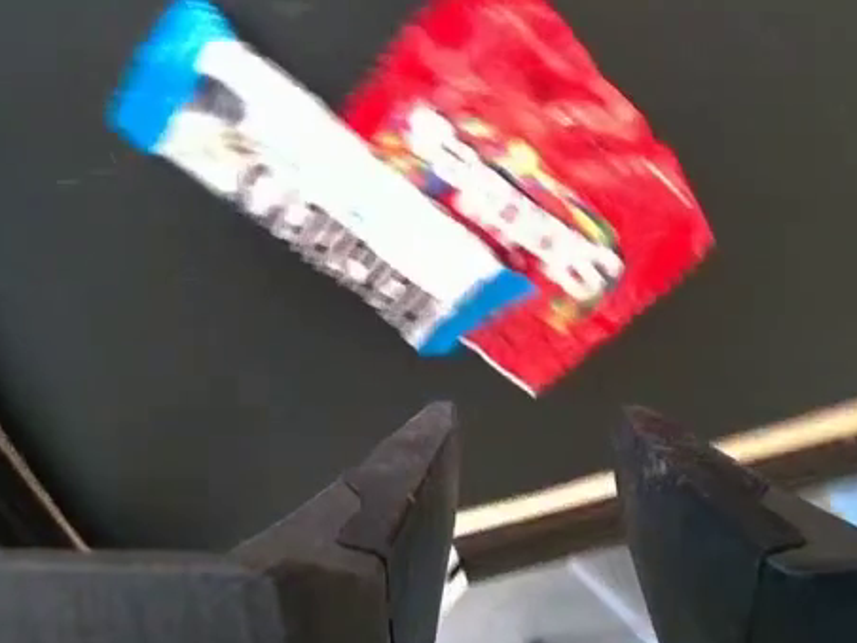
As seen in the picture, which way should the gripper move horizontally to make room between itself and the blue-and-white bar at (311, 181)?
Right.
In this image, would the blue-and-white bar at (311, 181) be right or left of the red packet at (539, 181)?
Left.
